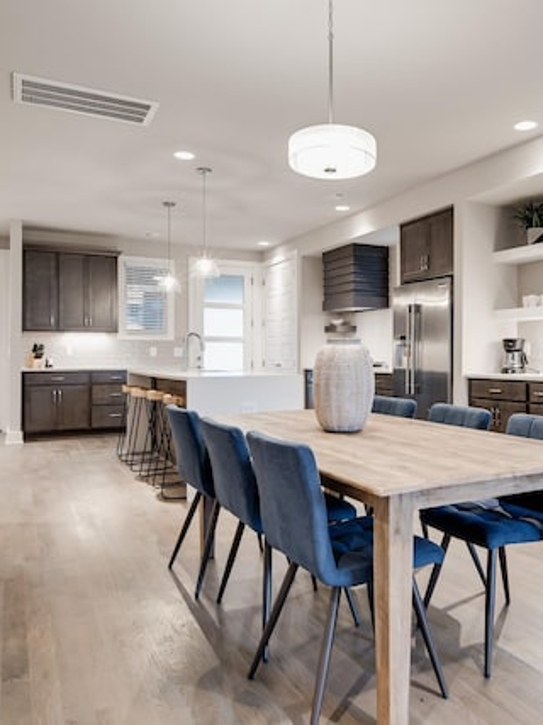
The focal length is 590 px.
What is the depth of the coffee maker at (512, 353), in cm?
515.0
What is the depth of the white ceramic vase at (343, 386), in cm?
249.4
